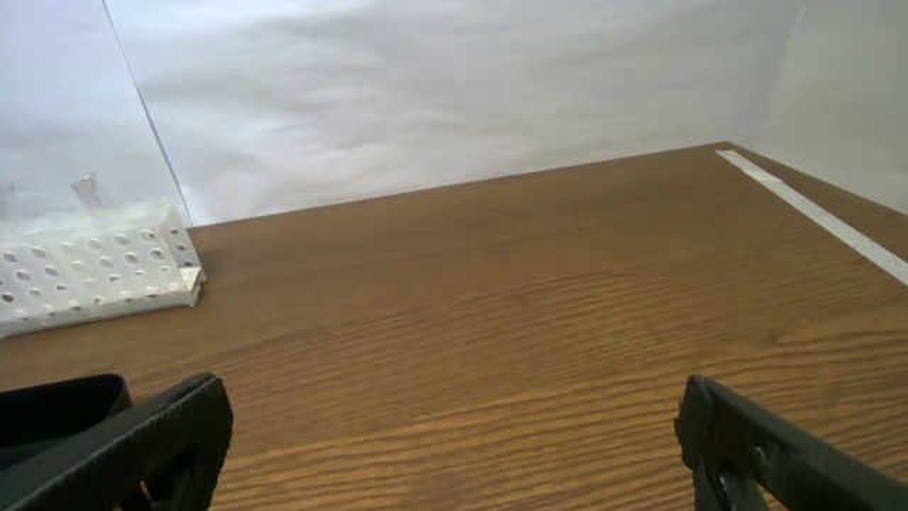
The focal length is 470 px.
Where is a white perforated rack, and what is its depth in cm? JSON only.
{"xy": [100, 264], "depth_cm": 41.9}
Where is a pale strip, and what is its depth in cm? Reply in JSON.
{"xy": [856, 240], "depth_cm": 45.1}
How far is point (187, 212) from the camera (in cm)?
59.5
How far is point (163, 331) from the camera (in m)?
0.422
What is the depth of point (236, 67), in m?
0.527
